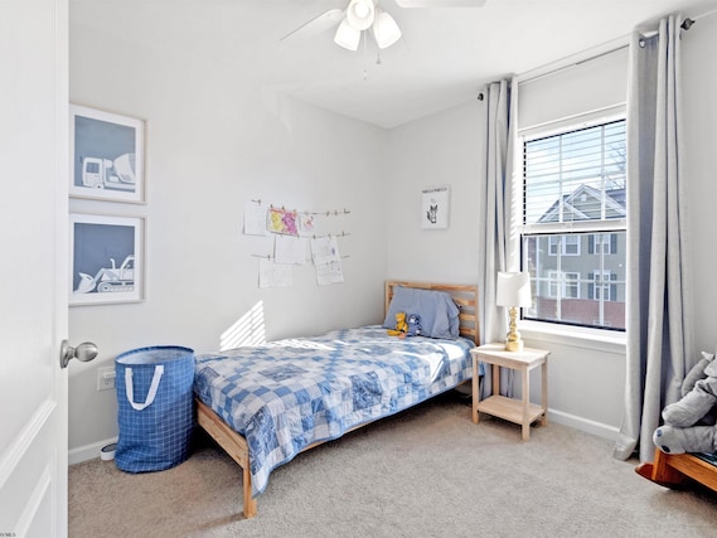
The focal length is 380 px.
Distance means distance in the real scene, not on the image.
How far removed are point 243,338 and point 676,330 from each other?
2926 millimetres

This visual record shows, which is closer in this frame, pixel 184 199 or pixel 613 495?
pixel 613 495

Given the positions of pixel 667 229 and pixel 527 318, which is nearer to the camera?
pixel 667 229

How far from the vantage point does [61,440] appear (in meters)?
0.93

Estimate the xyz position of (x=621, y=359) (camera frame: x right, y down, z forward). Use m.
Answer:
(1.79, 0.62, 2.59)

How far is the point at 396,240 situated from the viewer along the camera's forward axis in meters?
4.14

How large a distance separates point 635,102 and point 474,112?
4.29ft

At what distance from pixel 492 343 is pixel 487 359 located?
1.09 feet

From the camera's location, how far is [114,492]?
2.04m

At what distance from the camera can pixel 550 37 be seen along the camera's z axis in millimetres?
2480

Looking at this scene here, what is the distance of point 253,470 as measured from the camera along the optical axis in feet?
5.92

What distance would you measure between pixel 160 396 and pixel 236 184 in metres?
1.65

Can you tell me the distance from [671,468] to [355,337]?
87.4 inches

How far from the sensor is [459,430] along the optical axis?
279 centimetres

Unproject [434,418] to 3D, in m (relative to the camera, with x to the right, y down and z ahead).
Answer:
(0.59, 1.18, 3.01)

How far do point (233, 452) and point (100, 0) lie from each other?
257cm

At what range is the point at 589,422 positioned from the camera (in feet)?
8.98

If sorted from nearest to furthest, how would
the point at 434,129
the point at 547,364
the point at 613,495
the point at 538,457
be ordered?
the point at 613,495 → the point at 538,457 → the point at 547,364 → the point at 434,129

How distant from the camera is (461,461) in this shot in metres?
2.36

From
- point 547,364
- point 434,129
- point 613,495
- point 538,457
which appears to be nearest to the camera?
point 613,495

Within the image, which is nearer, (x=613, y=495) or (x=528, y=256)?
(x=613, y=495)

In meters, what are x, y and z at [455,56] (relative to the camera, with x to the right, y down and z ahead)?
(0.68, -1.50, 2.70)

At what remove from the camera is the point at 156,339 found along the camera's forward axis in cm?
267
